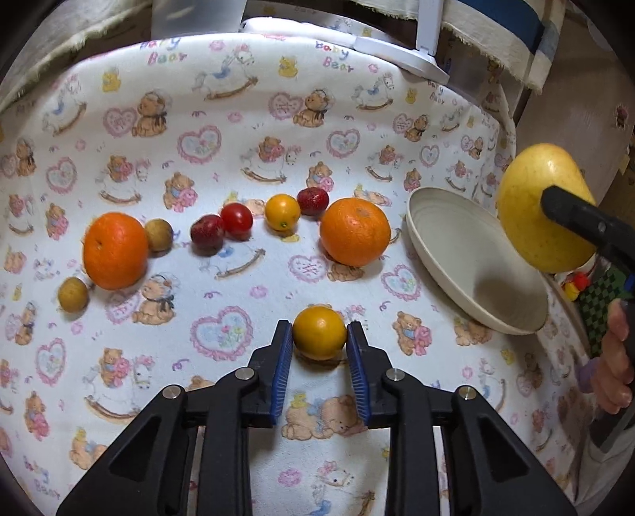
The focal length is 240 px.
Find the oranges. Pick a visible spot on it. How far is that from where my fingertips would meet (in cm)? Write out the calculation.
Where the fingertips would meet: pixel (315, 328), depth ≈ 13.1 cm
Oranges: pixel (355, 231), depth ≈ 15.5 cm
Ahead = object depth - fingertip depth = 15.5 - 13.1 = 2.4 cm
Right of the fingertips ≈ 2.5 cm
Down from the fingertips ≈ -5.6 cm
Total distance = √(ahead² + right² + down²) = √(2.4² + 2.5² + (-5.6)²) = 6.6 cm
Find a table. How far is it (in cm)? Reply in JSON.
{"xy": [118, 167], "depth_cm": 13.5}
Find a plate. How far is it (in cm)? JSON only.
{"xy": [476, 254], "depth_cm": 22.2}
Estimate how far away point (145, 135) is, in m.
0.131
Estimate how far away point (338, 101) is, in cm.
17.8
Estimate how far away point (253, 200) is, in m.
0.204
